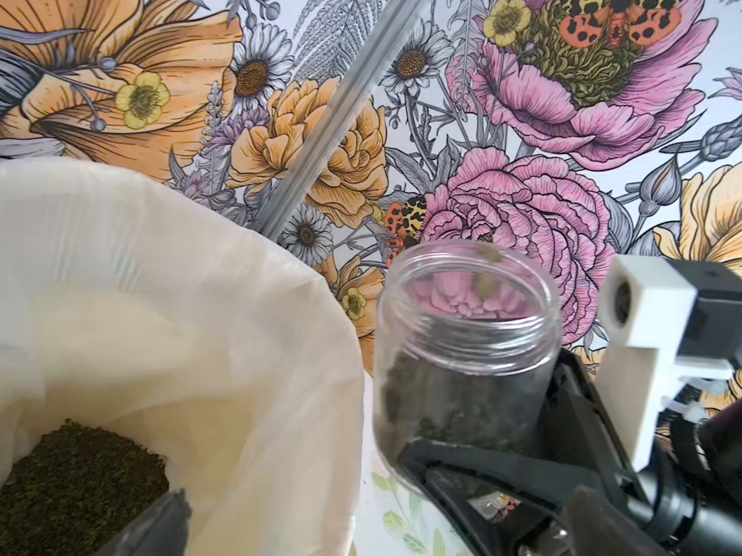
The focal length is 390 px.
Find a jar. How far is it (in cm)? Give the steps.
Pixel: (443, 365)
Edge pixels: (375, 355), (556, 355)
Size in the image = 556 - 375 = 181 px
Physical size ~ 7.8 cm
Distance from the camera = focal length * physical size / size in the image = 390 * 7.8 / 181 = 16.8 cm
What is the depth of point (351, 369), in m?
0.297
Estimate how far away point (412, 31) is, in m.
0.633
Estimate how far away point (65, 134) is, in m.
0.393
